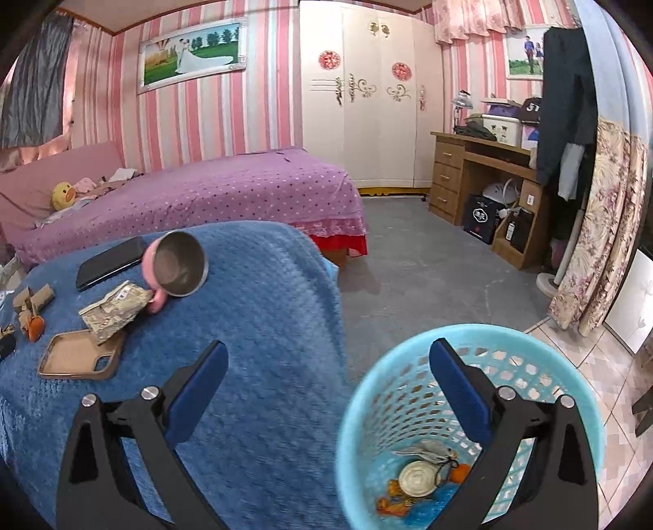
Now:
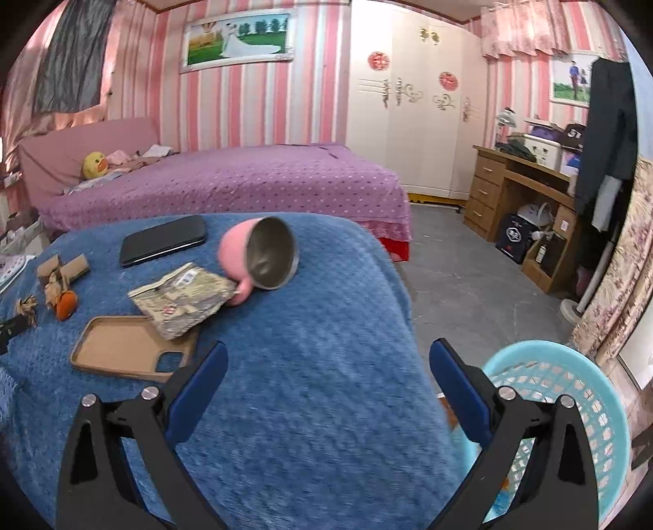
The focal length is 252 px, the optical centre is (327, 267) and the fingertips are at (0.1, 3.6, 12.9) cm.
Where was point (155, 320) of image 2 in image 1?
[93, 331]
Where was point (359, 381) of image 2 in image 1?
[241, 374]
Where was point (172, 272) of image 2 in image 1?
[113, 290]
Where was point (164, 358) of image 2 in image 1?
[100, 361]
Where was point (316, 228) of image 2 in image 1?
[235, 235]
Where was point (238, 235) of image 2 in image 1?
[151, 251]
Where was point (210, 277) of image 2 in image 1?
[137, 291]
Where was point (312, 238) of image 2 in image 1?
[229, 245]
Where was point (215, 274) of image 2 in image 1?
[141, 287]
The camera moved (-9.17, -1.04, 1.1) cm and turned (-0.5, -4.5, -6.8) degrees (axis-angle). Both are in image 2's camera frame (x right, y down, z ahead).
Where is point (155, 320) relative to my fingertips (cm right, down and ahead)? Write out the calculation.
Same point in image 1: (93, 331)
Lens distortion: too large to triangulate
Estimated depth ≈ 19.2 cm
Right of the camera ≈ -16.0 cm
Down from the camera ≈ 4.9 cm
From the fingertips = (right, down, depth) - fingertips = (-16.0, 4.9, 19.2) - (0.1, 3.6, 12.9) = (-16.1, 1.3, 6.3) cm
Would closing now pinch that exact spot? no
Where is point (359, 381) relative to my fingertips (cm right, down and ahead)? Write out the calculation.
Same point in image 1: (241, 374)
Lens distortion: too large to triangulate
Estimated depth ≈ 17.7 cm
Right of the camera ≈ 2.5 cm
Down from the camera ≈ 8.6 cm
From the fingertips = (right, down, depth) - fingertips = (2.5, 8.6, 17.7) - (0.1, 3.6, 12.9) = (2.4, 5.0, 4.8) cm
Would closing now pinch that exact spot? no
